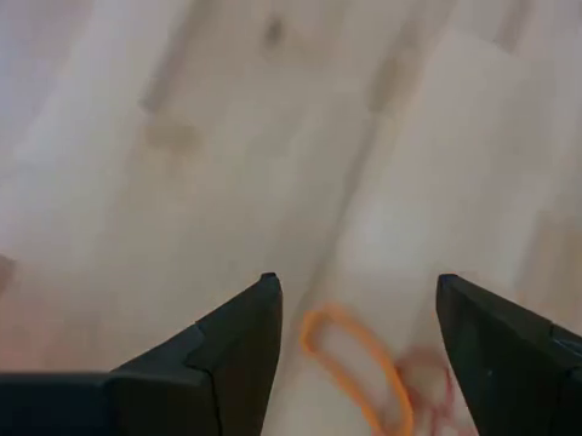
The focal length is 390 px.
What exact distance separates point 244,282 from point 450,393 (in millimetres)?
119

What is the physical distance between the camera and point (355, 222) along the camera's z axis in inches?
7.97

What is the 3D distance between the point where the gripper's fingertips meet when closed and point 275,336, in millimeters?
28

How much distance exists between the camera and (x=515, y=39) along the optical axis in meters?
0.21

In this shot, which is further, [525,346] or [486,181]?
[486,181]

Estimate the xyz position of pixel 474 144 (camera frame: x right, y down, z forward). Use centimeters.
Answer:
(10.0, -4.0, 20.5)

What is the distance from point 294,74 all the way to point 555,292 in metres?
0.18

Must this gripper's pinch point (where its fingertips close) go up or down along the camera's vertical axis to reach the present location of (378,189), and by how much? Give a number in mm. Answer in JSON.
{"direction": "up", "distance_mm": 35}

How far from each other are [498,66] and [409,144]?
0.228 ft

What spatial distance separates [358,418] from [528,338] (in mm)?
151

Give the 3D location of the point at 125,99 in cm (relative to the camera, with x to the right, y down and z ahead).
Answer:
(-8.5, -6.1, 21.1)

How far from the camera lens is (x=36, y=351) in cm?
20.0

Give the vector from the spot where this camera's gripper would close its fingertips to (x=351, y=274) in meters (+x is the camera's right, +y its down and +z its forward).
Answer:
(0.011, 0.009, 0.092)

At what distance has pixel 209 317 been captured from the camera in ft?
0.26

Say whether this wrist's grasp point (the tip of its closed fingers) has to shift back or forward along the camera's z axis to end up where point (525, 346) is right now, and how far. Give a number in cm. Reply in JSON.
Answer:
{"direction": "back", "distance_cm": 4.4}

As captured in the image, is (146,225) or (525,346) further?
(146,225)

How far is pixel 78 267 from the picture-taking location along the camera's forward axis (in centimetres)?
20.4

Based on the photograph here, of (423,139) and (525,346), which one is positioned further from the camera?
(423,139)

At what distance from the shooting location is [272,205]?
0.20 meters

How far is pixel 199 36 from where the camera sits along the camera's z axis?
0.702 feet

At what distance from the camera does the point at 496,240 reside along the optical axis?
199 millimetres

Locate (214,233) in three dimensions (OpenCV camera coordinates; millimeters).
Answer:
(-38, 8, 204)

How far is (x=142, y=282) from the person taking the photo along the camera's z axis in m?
0.20

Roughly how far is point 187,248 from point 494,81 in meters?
0.19

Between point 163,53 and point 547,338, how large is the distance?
8.46 inches
